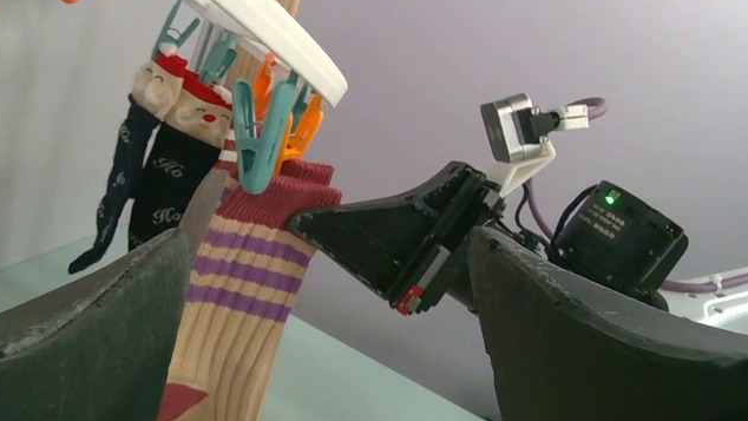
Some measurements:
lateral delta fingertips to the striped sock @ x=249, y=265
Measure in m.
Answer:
left 0.052 m
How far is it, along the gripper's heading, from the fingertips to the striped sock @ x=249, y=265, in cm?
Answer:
8.1 cm
